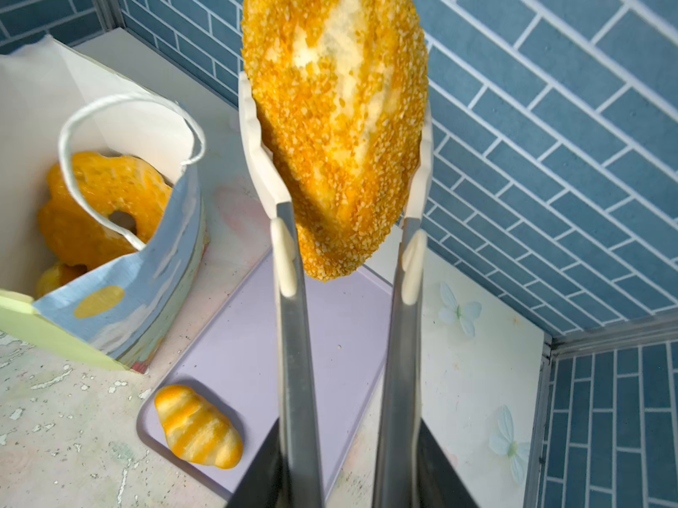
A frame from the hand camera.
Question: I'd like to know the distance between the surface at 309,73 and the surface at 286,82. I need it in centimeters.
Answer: roughly 1.0cm

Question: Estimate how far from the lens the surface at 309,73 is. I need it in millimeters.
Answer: roughly 99mm

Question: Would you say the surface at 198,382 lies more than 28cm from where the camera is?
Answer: yes

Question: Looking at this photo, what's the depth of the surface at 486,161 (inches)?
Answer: roughly 18.3in

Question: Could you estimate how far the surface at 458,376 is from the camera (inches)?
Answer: roughly 21.0in

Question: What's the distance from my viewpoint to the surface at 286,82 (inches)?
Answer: roughly 4.1in

